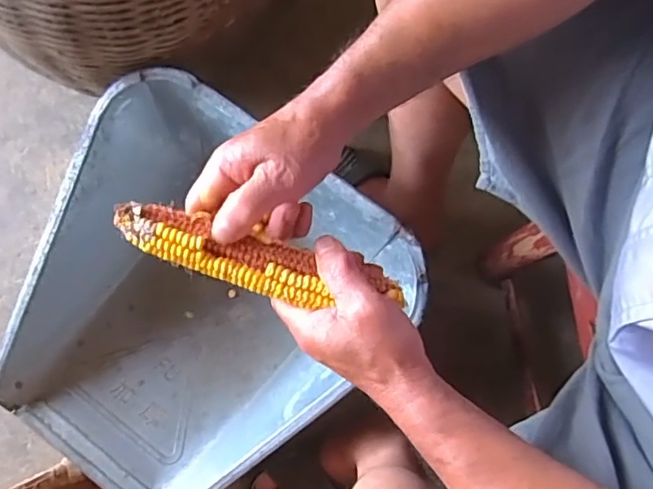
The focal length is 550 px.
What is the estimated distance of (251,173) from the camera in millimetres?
372

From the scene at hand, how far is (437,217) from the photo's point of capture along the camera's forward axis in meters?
0.874

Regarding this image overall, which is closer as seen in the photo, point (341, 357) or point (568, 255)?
point (341, 357)

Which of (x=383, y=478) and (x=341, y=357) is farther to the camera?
(x=383, y=478)

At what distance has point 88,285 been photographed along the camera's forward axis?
2.290 feet

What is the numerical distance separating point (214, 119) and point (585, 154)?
38.7 cm

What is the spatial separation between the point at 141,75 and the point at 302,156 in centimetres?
33.8

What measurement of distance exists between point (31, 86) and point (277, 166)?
0.684m

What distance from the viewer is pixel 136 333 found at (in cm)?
73.6

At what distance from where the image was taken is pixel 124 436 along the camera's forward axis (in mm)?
671

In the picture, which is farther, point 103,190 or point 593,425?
point 103,190

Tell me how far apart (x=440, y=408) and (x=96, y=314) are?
54.6 cm

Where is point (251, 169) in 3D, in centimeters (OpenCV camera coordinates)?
(-5.2, -4.9, 37.0)

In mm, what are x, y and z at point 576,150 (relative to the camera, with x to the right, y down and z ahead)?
(197, -72, 466)

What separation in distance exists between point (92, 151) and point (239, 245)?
34.9 cm

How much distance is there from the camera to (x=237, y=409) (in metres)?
0.714

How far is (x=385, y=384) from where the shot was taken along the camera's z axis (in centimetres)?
35.4

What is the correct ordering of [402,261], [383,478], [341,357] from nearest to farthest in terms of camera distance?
[341,357]
[383,478]
[402,261]

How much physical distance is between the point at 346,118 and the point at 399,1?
0.080m

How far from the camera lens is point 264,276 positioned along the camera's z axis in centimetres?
37.2

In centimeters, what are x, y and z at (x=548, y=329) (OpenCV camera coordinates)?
(33.4, 13.3, 85.7)

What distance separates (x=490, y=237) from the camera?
33.91 inches

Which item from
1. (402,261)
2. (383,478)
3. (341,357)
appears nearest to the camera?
(341,357)
